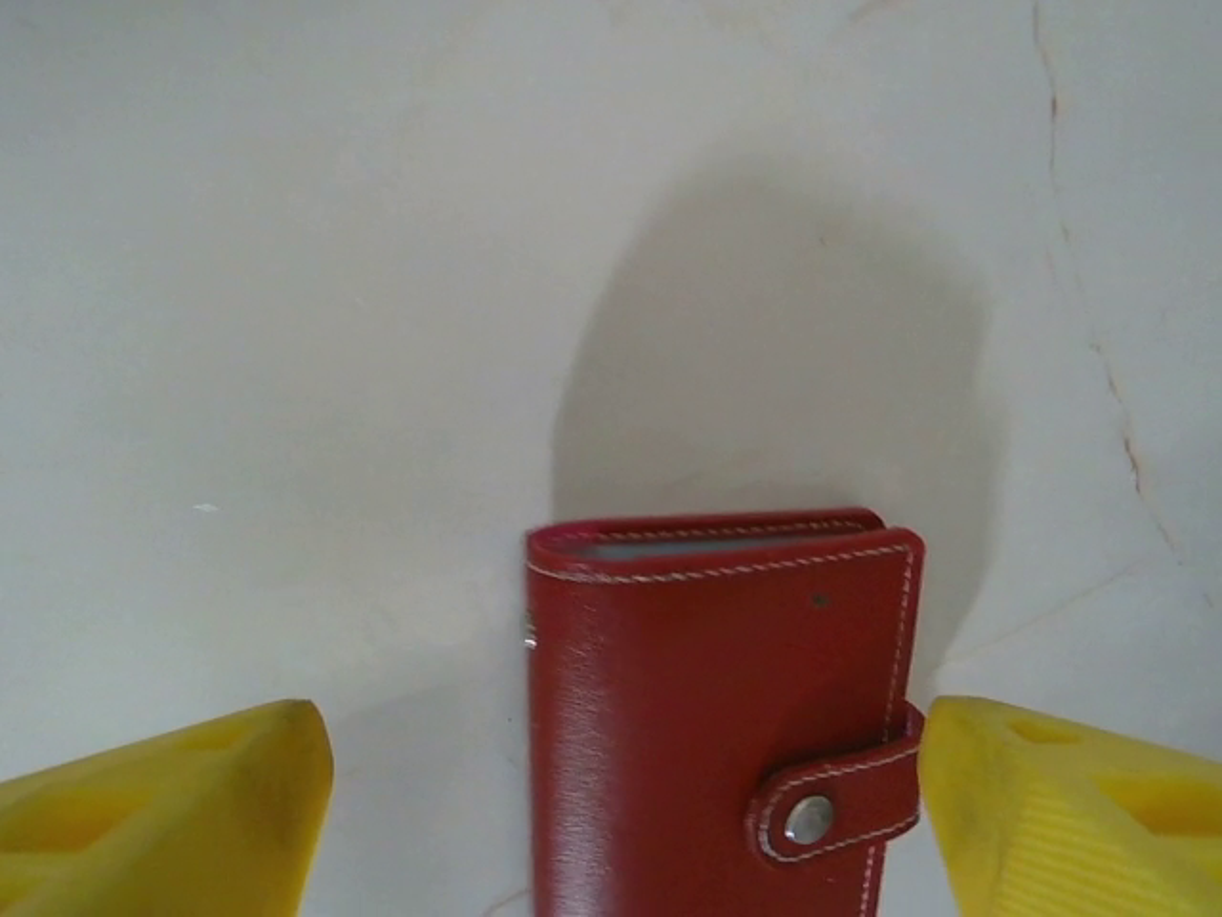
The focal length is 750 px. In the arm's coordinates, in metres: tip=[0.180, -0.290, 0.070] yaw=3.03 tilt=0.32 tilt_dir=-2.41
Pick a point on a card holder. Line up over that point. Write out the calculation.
Card holder: at (722, 725)
Where the gripper would land: (582, 632)
Gap right in the picture ≈ 0.024 m
Gap up in the picture ≈ -0.019 m
Picture right, in the arm's axes = (cos(yaw), sin(yaw)) = (cos(3.03), sin(3.03)) = (-0.994, 0.111)
Picture up, in the arm's axes = (-sin(yaw), cos(yaw)) = (-0.111, -0.994)
Move = gap right * picture right + gap up * picture up = 0.024 * (-0.994, 0.111) + (-0.019) * (-0.111, -0.994) = (-0.022, 0.022) m
Target = tip + move = (0.180, -0.290) + (-0.022, 0.022) = (0.158, -0.268) m
Length of the move = sqrt((-0.022)^2 + 0.022^2) = 0.031 m
Lined up before moving (within 0.02 m)? 0.031 >= 0.02, so no
